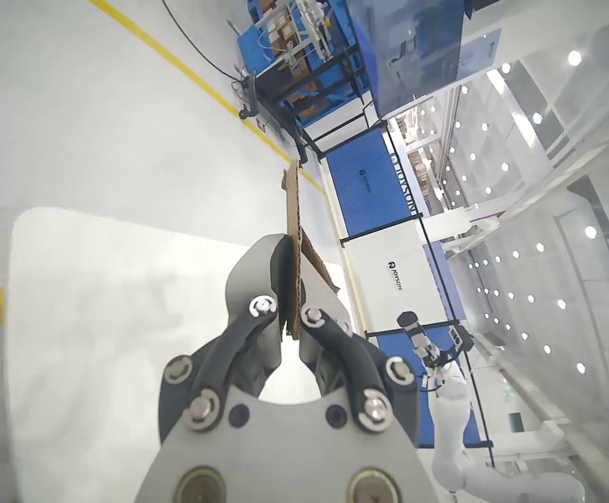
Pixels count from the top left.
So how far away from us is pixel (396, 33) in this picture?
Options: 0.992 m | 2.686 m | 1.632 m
1.632 m
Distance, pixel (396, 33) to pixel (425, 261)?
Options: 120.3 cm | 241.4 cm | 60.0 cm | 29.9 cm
241.4 cm
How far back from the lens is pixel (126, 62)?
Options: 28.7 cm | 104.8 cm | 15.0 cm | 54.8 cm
104.8 cm
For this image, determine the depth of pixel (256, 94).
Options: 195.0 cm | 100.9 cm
195.0 cm
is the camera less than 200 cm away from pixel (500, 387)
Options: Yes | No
No
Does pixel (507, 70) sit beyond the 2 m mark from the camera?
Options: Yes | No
Yes
